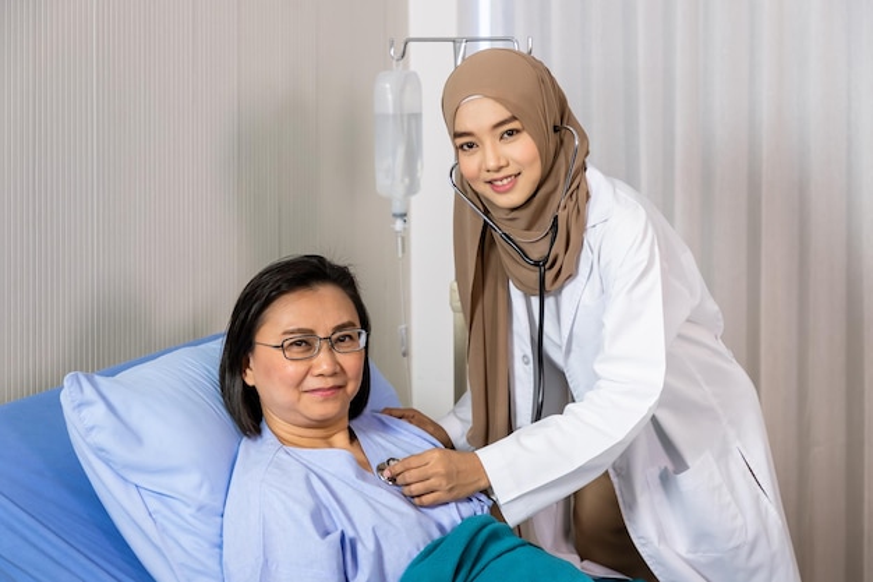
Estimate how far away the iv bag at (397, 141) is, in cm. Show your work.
Opposite edges: (397, 68), (397, 215)
True span: about 36.8 cm
Span in pixels = 215 - 68 = 147 px
Focal length: about 980 px
Depth = focal length * true span / span in pixels = 980 * 36.8 / 147 = 245.3 cm
